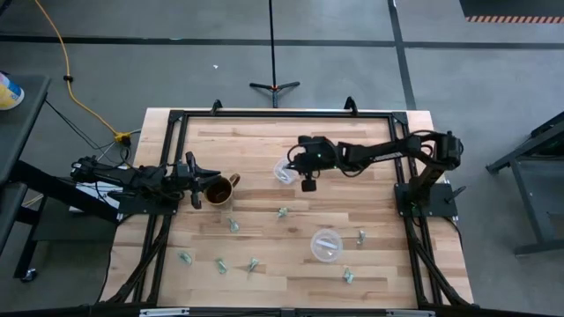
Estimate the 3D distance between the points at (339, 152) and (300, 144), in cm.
15.0
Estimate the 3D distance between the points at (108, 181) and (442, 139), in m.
1.008
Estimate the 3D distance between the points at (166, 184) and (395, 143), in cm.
66.5
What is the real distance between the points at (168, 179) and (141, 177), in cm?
9.0
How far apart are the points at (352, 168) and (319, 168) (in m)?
0.118
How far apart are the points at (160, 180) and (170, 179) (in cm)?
6.1
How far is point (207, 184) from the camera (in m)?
0.889
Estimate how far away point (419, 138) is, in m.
0.713
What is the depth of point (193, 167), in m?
0.893
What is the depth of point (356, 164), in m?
0.822
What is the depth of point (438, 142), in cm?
71.2
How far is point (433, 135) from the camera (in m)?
0.717
